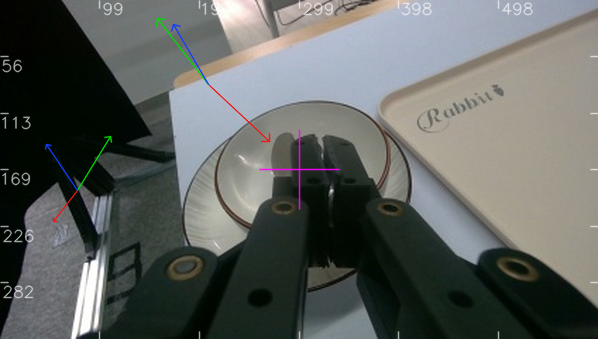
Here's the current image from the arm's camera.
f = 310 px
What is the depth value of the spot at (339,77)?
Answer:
Somewhere near 39.6 centimeters.
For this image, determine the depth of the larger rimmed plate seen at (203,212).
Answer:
Somewhere near 25.0 centimeters.
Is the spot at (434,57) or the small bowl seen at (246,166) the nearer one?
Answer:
The small bowl seen at (246,166), I think.
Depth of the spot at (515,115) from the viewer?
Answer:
Roughly 28.4 centimeters from the viewpoint.
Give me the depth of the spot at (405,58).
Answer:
I'd estimate 39.4 centimeters.
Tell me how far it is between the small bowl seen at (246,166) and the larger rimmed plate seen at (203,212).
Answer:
Best guess: 5.7 centimeters.
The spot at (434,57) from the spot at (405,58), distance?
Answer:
It comes to 3.5 centimeters.
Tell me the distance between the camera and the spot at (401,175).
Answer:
It's roughly 22.6 centimeters from the lens.
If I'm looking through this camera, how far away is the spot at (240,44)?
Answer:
Maybe 228.7 centimeters.
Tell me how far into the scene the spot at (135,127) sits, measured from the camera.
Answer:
It's about 131.8 centimeters away.
